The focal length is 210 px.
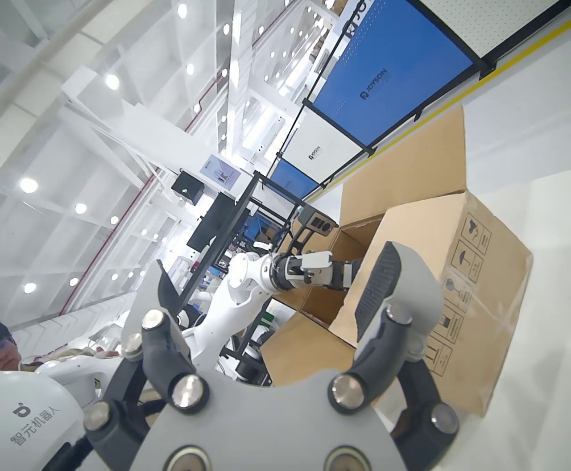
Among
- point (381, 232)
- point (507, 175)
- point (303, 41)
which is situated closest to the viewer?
point (381, 232)

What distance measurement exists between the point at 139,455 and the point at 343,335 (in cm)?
30.4

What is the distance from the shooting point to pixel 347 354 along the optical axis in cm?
28.6

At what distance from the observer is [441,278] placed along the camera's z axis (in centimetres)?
23.1

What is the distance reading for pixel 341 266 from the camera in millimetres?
365

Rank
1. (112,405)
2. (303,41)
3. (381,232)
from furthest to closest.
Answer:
(303,41)
(381,232)
(112,405)

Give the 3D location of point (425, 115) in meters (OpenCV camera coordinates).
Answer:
(1.521, -1.282, 2.108)

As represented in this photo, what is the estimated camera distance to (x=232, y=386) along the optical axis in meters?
0.062

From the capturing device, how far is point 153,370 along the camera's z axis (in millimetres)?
67

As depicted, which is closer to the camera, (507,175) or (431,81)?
(507,175)

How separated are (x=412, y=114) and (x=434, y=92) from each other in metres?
0.314

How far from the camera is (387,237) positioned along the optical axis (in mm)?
339

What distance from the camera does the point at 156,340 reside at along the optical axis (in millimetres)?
75

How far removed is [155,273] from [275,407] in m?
0.079

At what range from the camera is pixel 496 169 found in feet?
3.592

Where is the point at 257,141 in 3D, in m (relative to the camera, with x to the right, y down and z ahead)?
(-0.641, -2.791, 6.151)

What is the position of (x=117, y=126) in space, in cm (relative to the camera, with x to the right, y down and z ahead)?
(-287.0, -200.1, 367.5)

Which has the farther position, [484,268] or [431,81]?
[431,81]

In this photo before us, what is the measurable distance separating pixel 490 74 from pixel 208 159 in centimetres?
397.3

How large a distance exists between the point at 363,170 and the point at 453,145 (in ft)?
0.672

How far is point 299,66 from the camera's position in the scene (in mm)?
5960

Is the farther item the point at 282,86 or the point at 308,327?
the point at 282,86

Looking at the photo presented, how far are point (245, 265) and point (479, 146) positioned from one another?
173.6 centimetres
